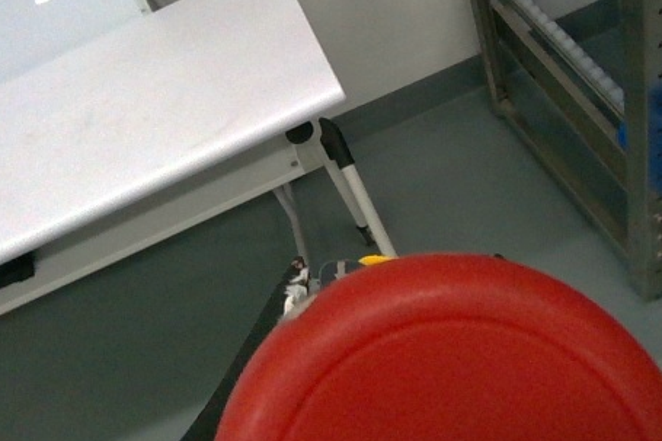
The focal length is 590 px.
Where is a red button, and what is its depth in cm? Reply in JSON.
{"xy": [454, 374], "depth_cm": 6.0}
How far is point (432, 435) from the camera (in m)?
0.061
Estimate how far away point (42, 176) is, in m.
0.756
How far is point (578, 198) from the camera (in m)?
1.235
